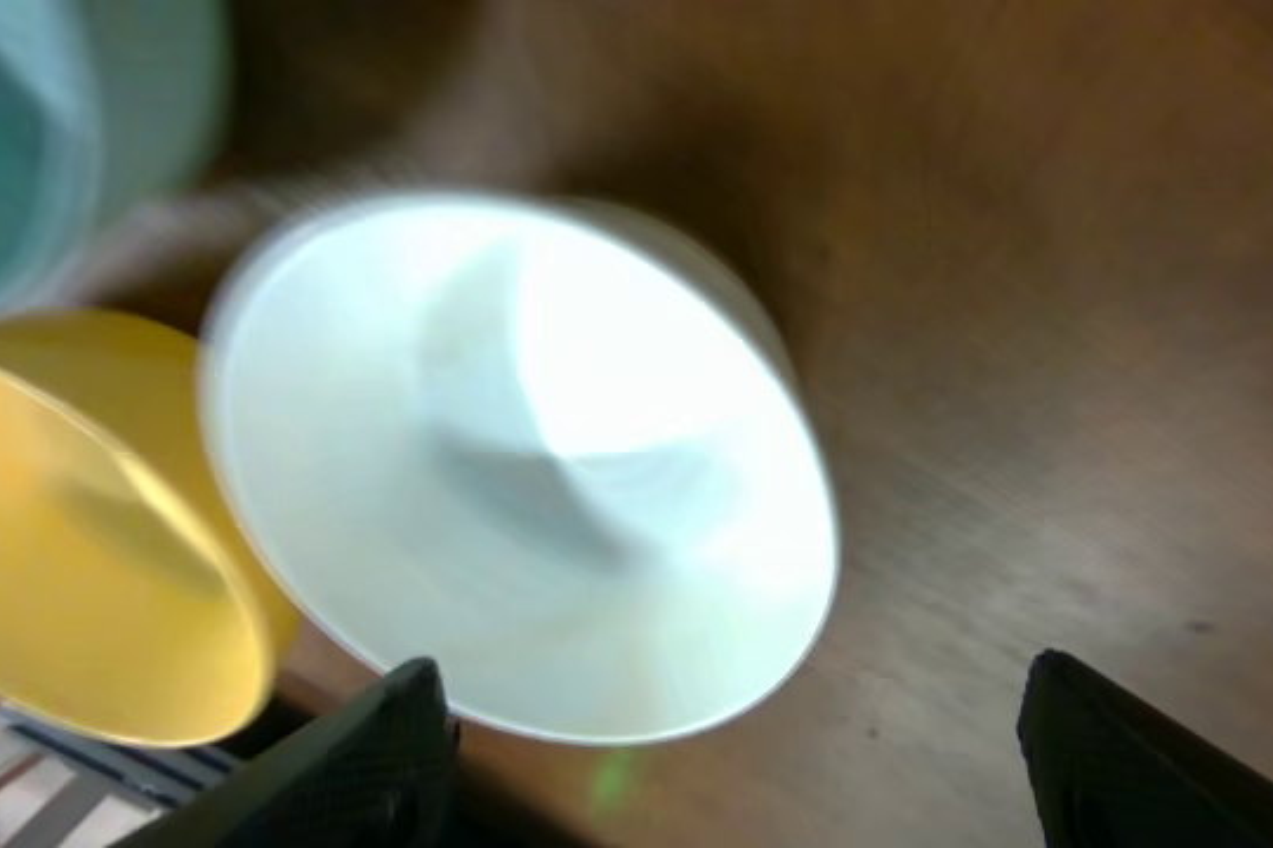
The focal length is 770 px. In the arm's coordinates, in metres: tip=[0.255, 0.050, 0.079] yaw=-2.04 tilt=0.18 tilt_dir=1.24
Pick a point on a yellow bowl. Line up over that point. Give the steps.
Yellow bowl: pixel (142, 615)
Spot straight below the gripper: (815, 388)
Gap right in the picture ≈ -0.201 m
Gap up in the picture ≈ -0.087 m
Picture right, in the arm's axes = (cos(yaw), sin(yaw)) = (cos(-2.04), sin(-2.04)) = (-0.452, -0.892)
Picture up, in the arm's axes = (-sin(yaw), cos(yaw)) = (0.892, -0.452)
Move = gap right × picture right + gap up × picture up = -0.201 × (-0.452, -0.892) + (-0.087) × (0.892, -0.452) = (0.013, 0.219) m
Goal = tip + move = (0.255, 0.050) + (0.013, 0.219) = (0.268, 0.269) m
Length of the move = √(0.013² + 0.219²) = 0.219 m
Lined up before moving (within 0.02 m)? 0.219 ≥ 0.02, so no
